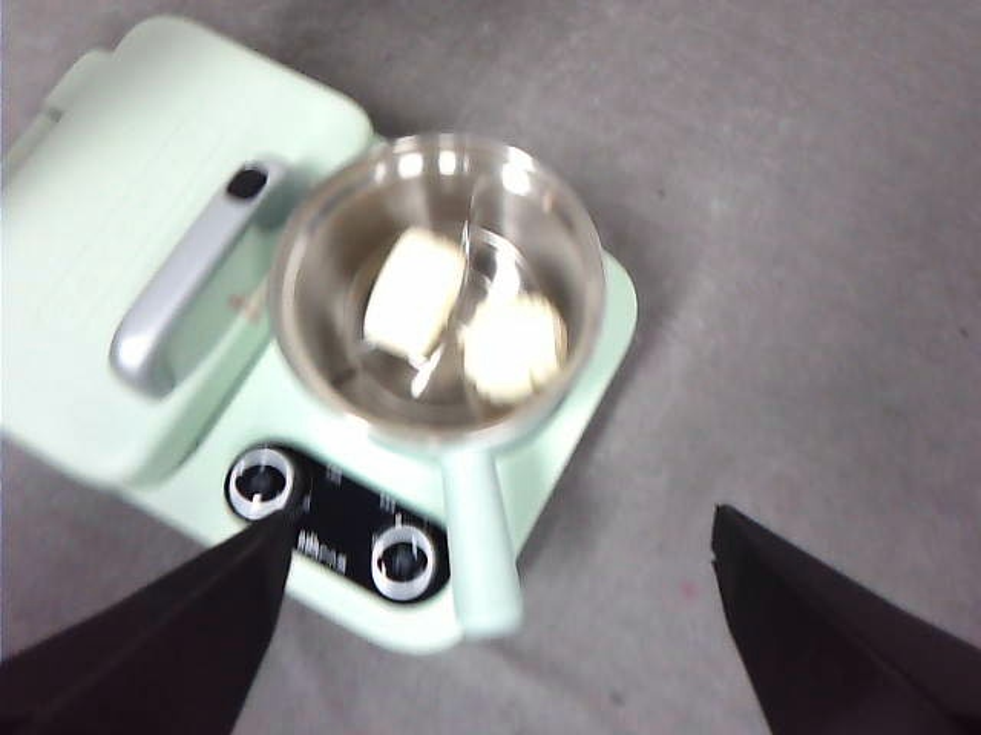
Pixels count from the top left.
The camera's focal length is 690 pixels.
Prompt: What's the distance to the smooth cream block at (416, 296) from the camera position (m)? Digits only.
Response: 0.331

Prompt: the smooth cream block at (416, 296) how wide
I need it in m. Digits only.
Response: 0.039

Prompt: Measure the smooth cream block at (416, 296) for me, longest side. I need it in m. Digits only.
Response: 0.062

